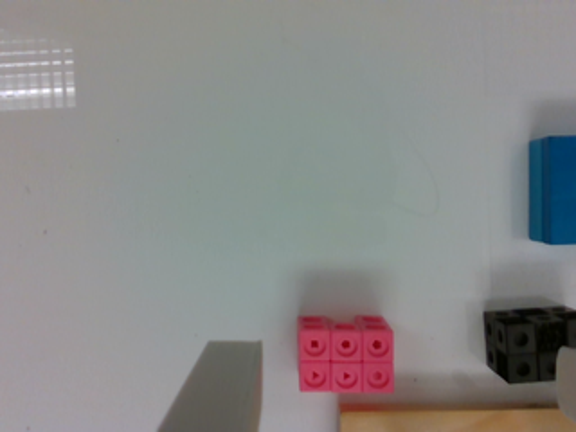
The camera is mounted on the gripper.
Q1. Report the depth value at the pink block @ (312, 328). In inches, please. A rough figure will do. Answer in JSON.
A1. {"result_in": 14}

